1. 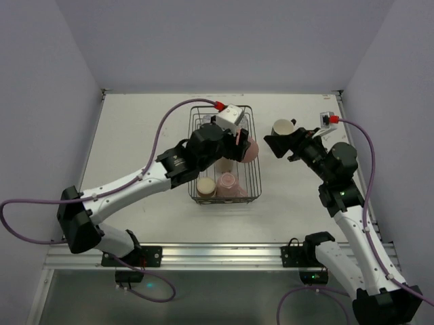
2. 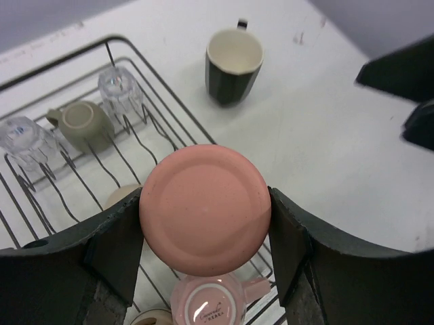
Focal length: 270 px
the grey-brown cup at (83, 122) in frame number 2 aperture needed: 7.6 cm
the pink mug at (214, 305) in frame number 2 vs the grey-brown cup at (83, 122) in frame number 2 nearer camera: The pink mug
